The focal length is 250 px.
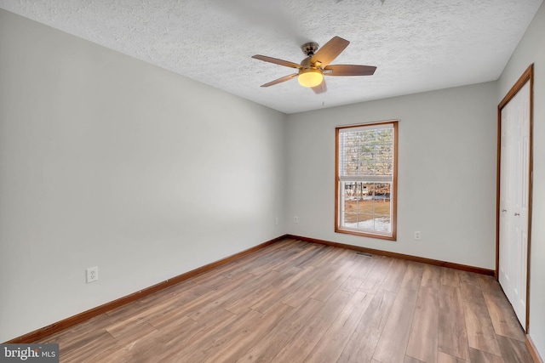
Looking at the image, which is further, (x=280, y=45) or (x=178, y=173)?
(x=178, y=173)

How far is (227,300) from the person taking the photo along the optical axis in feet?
8.43

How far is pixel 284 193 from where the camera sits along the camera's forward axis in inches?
193

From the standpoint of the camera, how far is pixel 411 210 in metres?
3.67

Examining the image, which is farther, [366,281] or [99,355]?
[366,281]

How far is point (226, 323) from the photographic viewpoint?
7.13 feet

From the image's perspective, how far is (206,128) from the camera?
3273mm

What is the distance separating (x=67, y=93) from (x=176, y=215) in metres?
1.54

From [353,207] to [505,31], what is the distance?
2896 mm

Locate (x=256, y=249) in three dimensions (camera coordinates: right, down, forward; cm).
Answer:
(-27, 115, 418)

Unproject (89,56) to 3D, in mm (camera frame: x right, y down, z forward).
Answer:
(-1618, -1109, 2197)

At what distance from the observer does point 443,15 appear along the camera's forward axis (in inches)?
71.6

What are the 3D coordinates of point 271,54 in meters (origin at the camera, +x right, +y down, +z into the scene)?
(-0.01, -1.24, 2.42)

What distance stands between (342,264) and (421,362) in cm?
182

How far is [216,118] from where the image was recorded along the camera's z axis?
3.42 meters

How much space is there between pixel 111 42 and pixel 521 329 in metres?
4.27

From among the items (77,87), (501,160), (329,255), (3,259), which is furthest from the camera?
(329,255)

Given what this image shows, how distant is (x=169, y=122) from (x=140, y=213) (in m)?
1.06

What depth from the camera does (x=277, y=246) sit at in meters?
4.41

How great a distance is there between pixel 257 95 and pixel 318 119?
4.35 ft

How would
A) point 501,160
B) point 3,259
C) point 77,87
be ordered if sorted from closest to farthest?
point 3,259 → point 77,87 → point 501,160

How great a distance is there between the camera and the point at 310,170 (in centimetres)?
461

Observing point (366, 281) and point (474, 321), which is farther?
point (366, 281)
